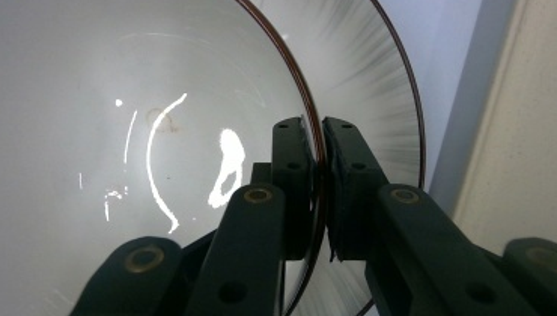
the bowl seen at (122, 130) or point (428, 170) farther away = bowl seen at (122, 130)
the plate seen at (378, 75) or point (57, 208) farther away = point (57, 208)
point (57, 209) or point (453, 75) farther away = point (57, 209)
